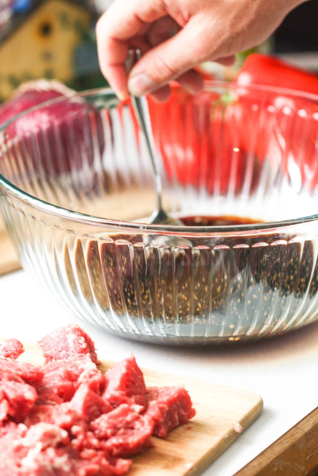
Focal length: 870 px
Prompt: How far away does the metal utensil handle near (145, 126) sit from the point where this was shot? A rough figure will do.
Response: 0.62 meters

